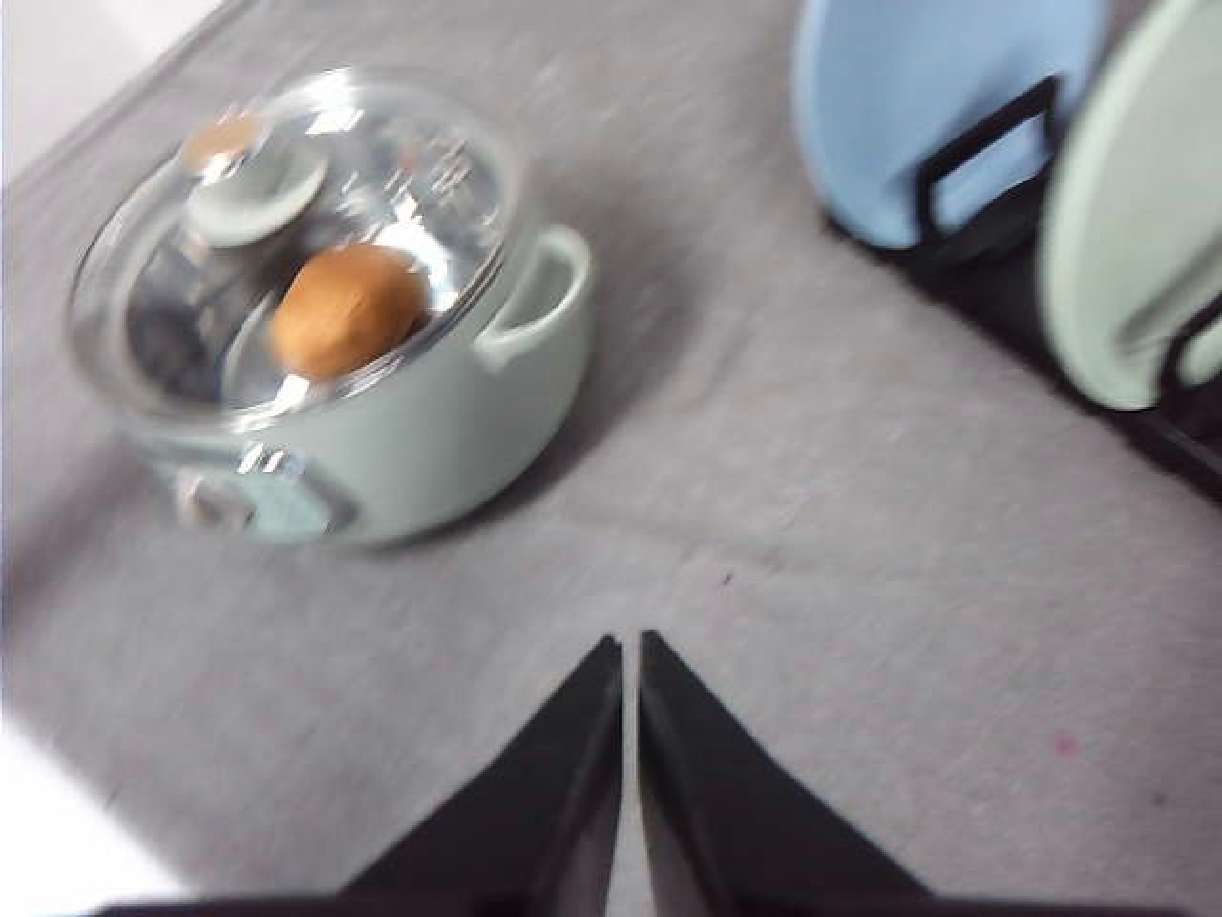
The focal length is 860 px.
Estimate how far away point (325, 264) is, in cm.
46.7
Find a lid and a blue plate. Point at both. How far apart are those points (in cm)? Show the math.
Lid: pixel (358, 153), depth ≈ 50.2 cm
Blue plate: pixel (892, 75), depth ≈ 45.5 cm
Gap in the image plane ≈ 29.6 cm
Depth gap = 50.2 - 45.5 = 4.7 cm
Total distance = √(gap in the image plane² + depth gap²) = √(29.6² + 4.7²) = 30.0 cm
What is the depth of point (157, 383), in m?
0.434
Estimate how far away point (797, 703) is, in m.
0.390
